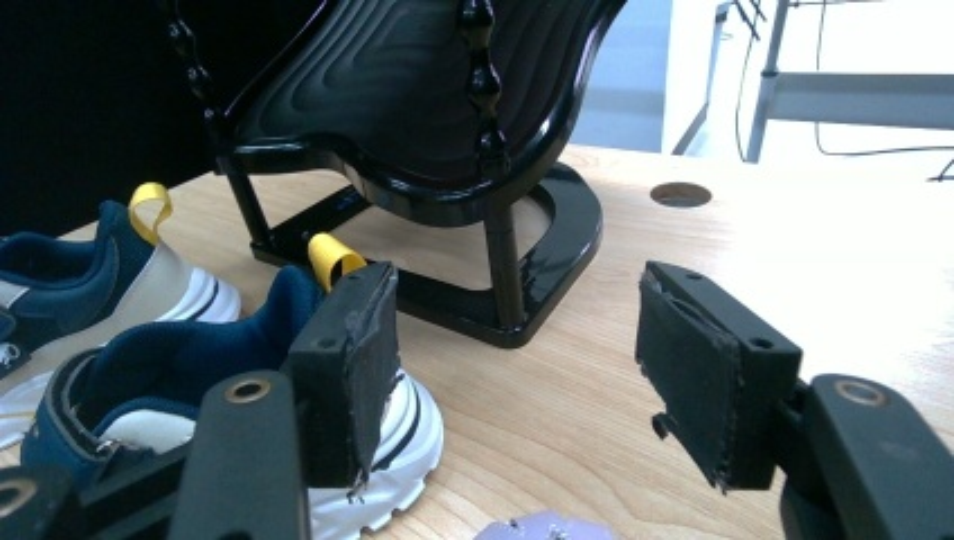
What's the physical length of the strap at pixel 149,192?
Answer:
3.0 centimetres
